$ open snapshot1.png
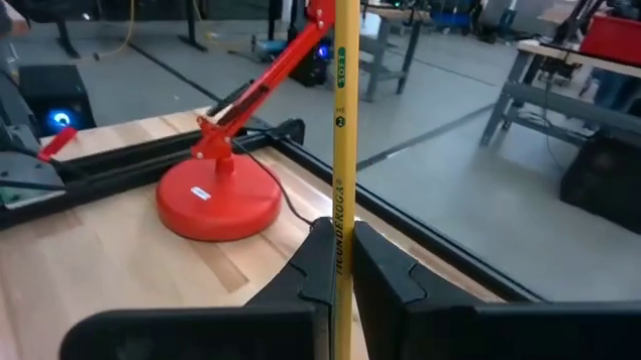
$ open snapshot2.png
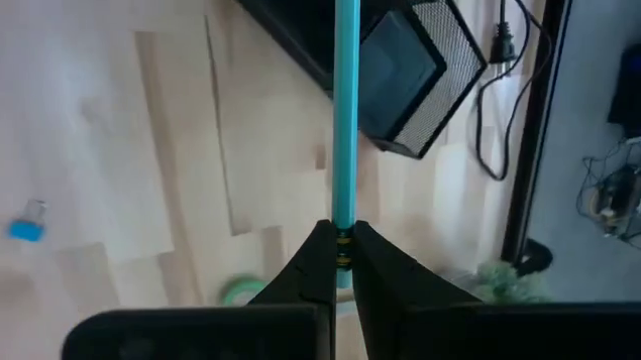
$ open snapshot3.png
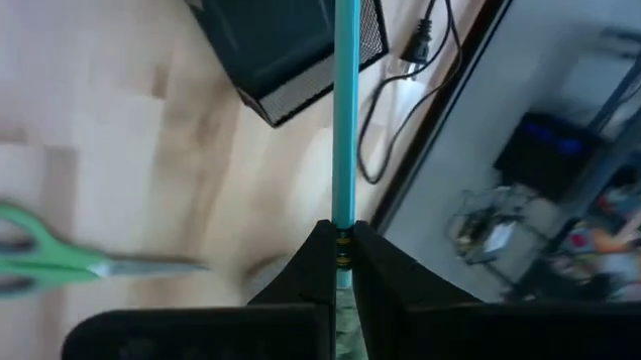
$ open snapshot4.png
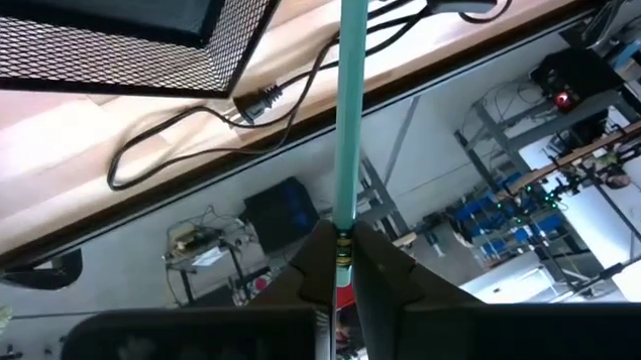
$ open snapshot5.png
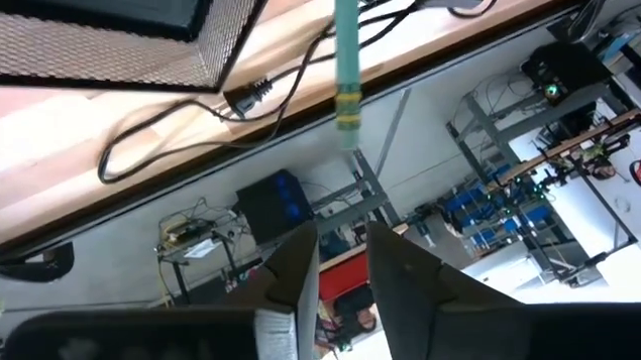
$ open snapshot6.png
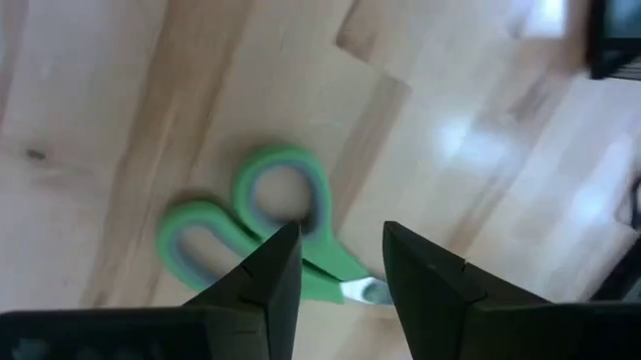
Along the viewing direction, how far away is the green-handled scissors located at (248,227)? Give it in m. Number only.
0.14

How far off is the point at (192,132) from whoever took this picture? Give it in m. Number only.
0.12

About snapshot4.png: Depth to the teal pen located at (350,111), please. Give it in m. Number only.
0.09

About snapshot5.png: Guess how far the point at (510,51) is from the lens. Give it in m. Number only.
2.60

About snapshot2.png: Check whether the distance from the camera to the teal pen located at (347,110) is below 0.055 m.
No.

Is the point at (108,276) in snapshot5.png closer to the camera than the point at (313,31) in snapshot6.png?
No.

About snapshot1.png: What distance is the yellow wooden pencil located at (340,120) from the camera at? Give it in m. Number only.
0.10

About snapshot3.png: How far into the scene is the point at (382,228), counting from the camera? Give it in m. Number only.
0.42

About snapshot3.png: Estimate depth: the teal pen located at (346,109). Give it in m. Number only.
0.09

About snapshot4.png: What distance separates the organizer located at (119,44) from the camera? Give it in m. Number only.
0.17

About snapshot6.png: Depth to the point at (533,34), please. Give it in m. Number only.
0.16

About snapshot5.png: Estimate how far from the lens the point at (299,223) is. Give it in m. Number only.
2.57

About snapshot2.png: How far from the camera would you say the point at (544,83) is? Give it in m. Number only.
0.37

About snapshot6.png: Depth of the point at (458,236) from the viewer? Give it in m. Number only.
0.20

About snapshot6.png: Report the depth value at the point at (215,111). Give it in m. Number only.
0.12

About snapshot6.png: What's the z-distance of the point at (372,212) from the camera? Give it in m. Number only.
0.17

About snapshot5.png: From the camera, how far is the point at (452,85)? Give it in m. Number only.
2.71

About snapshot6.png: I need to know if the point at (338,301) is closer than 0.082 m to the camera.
No.

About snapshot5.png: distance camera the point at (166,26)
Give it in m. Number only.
0.19

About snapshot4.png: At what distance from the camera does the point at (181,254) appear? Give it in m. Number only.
2.78

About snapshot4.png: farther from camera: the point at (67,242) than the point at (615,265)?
No.

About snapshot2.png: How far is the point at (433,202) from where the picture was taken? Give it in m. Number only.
0.36

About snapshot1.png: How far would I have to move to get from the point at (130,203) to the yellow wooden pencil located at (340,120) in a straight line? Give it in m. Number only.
0.36

